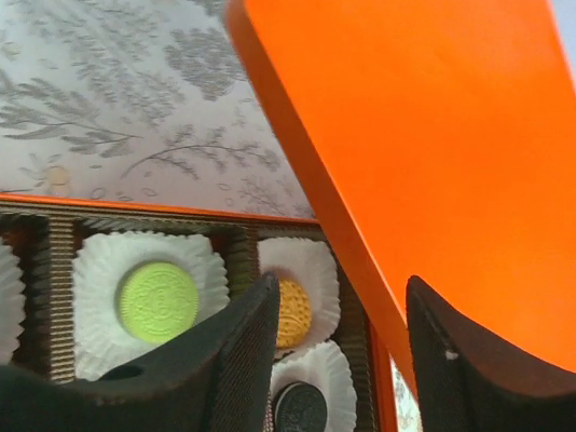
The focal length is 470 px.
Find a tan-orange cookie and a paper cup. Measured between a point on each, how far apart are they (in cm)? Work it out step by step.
Tan-orange cookie: at (296, 314), depth ≈ 33.2 cm
Paper cup: at (114, 253), depth ≈ 23.9 cm
Gap in the image plane ≈ 9.7 cm
Depth gap = 33.2 - 23.9 = 9.3 cm
Straight-line distance = sqrt(gap in the image plane^2 + depth gap^2) = sqrt(9.7^2 + 9.3^2) = 13.4 cm
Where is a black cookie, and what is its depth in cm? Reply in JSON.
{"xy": [299, 406], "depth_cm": 32.1}
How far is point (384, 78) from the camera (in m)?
0.178
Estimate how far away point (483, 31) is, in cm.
21.7
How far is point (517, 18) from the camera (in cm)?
23.5
